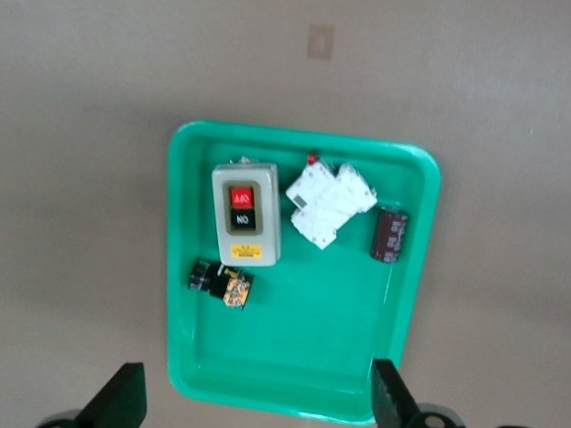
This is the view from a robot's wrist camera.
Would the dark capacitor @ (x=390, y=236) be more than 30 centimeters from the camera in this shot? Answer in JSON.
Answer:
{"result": true}
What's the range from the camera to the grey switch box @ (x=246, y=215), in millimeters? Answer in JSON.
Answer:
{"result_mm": 359}
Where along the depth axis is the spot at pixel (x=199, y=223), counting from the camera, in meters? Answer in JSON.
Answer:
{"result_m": 0.420}
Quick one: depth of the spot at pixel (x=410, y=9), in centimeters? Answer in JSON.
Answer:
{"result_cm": 34.1}
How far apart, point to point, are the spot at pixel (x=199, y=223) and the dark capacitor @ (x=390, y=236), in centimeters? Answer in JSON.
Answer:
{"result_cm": 20.1}
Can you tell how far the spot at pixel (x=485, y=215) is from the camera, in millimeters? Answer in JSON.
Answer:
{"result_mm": 386}
